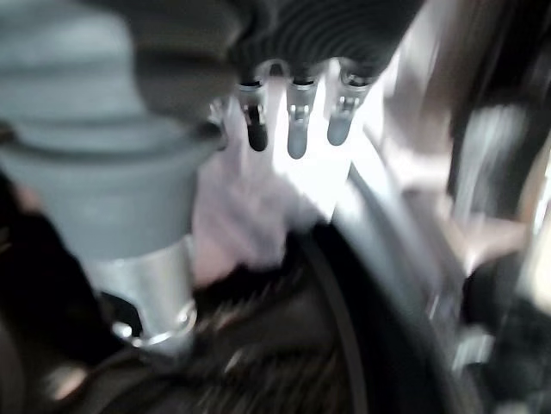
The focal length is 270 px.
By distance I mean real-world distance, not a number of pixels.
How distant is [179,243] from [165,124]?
42mm

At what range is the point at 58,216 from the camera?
2.83 inches

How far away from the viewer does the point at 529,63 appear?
0.535 feet

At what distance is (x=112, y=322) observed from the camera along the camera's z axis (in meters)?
0.104

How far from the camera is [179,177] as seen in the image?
73 mm

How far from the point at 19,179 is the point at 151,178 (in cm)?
2.9

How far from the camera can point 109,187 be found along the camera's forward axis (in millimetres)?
65

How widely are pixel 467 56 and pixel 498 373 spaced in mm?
250

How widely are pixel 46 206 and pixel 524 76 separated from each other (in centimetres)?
25.3

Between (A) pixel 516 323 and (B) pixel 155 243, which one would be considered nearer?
(B) pixel 155 243

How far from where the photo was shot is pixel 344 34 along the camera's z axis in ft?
0.216

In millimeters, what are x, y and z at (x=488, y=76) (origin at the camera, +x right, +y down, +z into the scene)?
(145, -92, 173)

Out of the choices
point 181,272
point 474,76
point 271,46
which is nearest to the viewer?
point 271,46

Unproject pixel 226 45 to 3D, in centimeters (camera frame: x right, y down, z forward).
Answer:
(-0.8, -3.8, 5.9)

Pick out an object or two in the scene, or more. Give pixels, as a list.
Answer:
- pale cloth [240, 224]

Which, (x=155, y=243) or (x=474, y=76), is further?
(x=474, y=76)

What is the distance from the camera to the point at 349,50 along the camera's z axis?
70mm

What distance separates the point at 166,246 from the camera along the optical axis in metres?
0.088
